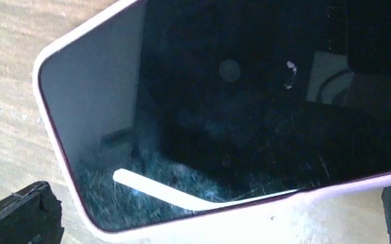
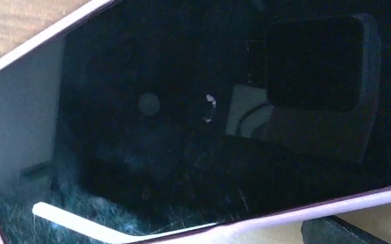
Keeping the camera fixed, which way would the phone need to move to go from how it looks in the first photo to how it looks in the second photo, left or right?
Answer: left
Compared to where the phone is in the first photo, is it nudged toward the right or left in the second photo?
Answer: left
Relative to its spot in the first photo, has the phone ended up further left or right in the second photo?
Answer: left
